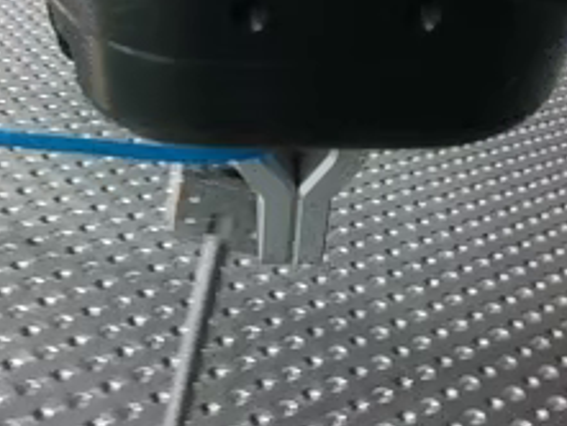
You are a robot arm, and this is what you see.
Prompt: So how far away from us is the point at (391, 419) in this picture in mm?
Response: Somewhere near 331 millimeters.

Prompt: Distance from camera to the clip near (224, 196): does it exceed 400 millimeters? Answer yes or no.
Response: No

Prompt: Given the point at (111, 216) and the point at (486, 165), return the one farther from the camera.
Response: I'd go with the point at (486, 165).

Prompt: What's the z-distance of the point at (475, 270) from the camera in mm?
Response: Close to 436 millimeters.

